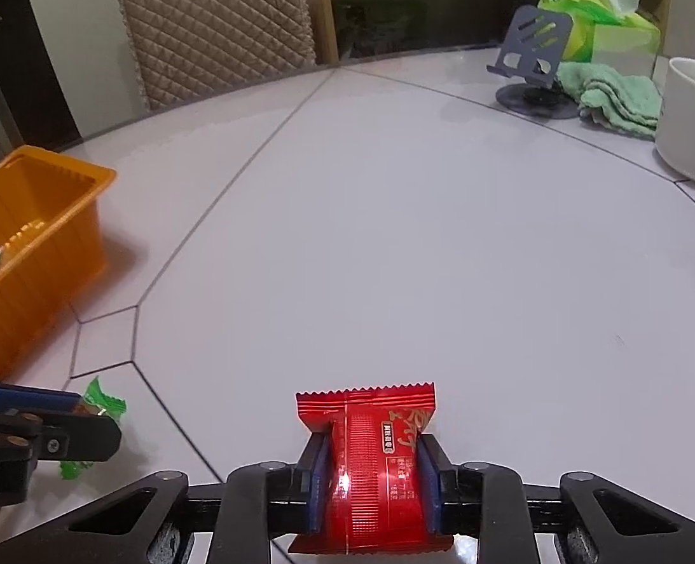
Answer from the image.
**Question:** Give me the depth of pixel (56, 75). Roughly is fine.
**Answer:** ~111 cm

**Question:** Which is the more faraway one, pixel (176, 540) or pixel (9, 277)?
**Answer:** pixel (9, 277)

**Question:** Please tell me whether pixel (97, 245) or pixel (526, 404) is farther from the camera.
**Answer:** pixel (97, 245)

